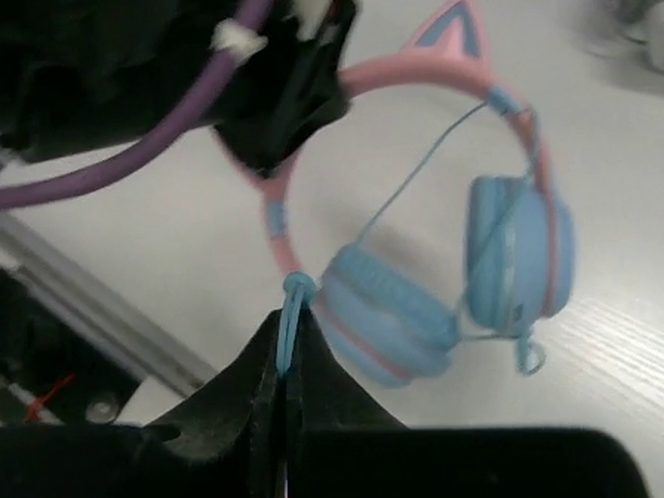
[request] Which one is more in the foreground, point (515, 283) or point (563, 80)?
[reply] point (515, 283)
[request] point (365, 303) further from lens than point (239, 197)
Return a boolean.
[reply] false
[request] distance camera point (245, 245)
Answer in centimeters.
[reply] approximately 55.3 cm
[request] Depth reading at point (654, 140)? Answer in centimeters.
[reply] approximately 50.6 cm
